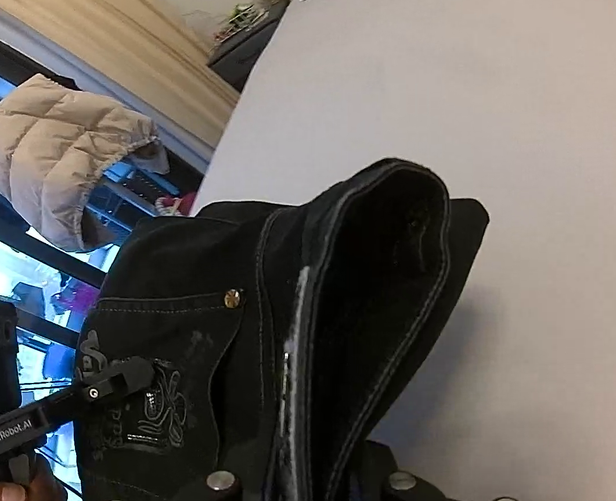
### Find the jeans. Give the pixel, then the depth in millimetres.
(x=364, y=265), 115 mm

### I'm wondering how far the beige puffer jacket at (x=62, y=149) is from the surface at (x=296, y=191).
951 mm

